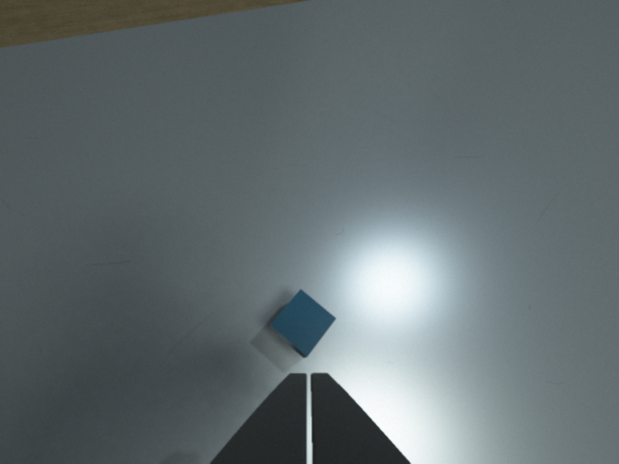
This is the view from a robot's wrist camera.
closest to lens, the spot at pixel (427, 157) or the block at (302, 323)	the block at (302, 323)
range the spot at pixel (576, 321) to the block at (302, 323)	198 mm
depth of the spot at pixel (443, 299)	231 mm
